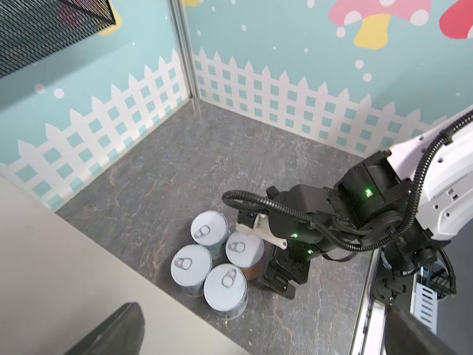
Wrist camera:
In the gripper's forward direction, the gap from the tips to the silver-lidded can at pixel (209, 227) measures 348 millimetres.
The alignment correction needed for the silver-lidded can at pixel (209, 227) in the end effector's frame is 102 millimetres left and 220 millimetres down.
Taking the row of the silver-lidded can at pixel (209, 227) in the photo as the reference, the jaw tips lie below it.
